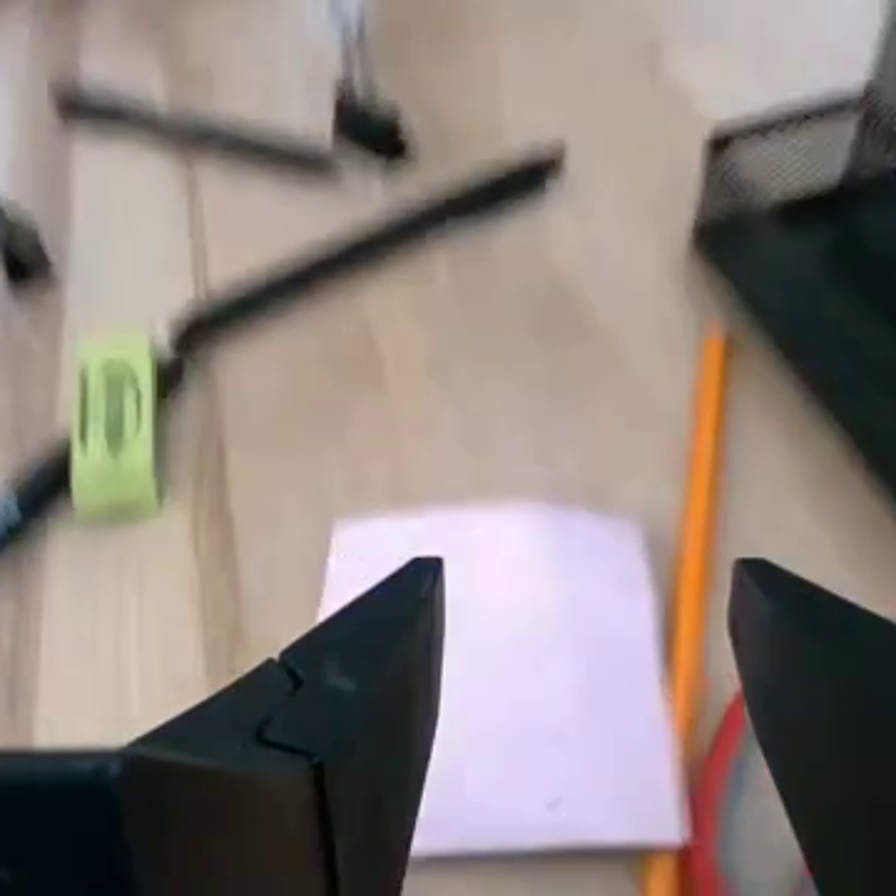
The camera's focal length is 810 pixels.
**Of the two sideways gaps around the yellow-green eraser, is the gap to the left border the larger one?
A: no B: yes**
A

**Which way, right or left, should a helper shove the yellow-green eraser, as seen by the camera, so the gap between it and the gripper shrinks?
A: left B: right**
B

